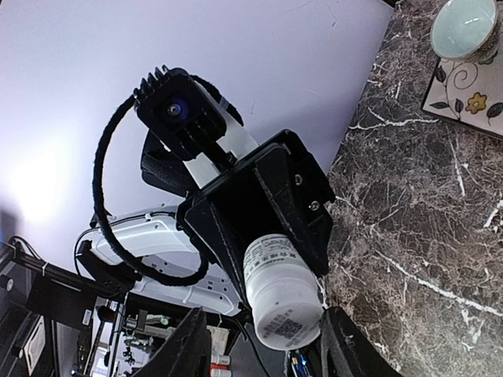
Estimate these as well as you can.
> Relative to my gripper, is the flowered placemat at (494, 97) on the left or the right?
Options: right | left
right
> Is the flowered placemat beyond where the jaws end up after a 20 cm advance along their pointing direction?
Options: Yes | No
Yes
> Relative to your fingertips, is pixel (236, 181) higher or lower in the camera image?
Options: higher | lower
higher
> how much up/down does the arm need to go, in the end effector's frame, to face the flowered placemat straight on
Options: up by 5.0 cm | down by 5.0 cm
up by 5.0 cm
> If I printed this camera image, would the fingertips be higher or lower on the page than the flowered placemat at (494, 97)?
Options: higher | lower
lower
